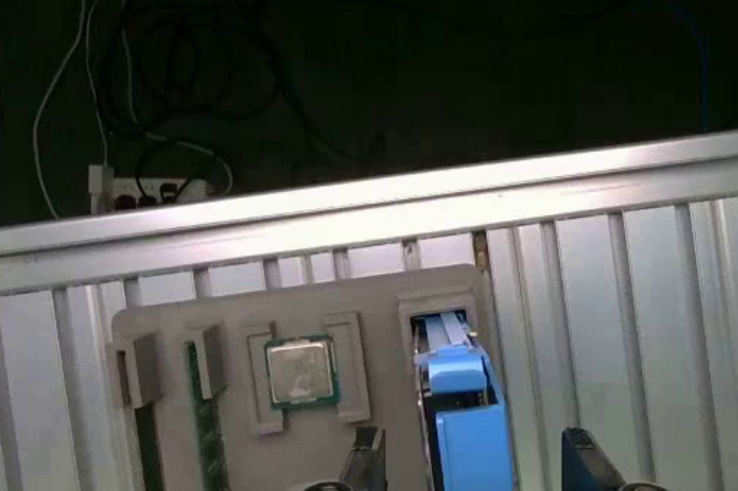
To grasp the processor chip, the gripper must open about 3.5 cm.
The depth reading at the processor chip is 30.6 cm.
